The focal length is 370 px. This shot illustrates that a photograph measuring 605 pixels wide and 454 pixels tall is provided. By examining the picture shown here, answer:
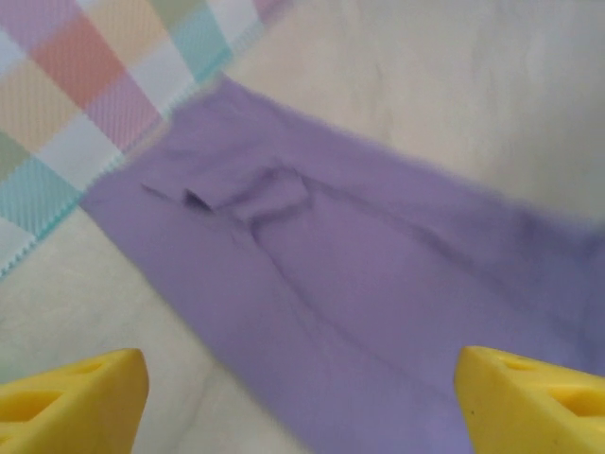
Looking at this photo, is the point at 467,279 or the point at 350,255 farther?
the point at 350,255

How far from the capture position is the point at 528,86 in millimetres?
438

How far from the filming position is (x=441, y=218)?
383 mm

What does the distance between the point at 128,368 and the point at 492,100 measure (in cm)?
48.6

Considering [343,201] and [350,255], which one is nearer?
[350,255]

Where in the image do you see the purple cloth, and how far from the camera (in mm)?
(359, 285), 368 mm

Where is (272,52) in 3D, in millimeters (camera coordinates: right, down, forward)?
(-39, -284, 598)

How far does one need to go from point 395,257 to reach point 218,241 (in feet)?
0.663

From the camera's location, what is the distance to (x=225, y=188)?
18.66 inches

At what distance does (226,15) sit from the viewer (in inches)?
24.58

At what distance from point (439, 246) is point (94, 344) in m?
0.387

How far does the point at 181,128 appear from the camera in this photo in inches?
22.01

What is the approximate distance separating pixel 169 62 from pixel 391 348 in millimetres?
532

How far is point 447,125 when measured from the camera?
440 mm

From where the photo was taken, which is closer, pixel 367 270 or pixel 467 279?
pixel 467 279

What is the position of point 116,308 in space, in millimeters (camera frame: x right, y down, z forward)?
(-209, 93, 428)

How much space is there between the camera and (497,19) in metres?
0.509

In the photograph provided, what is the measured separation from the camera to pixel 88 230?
50.3 centimetres
